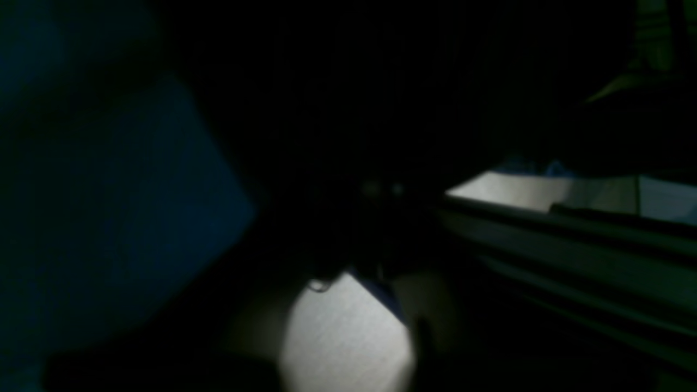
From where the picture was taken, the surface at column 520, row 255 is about 0.159 meters away.
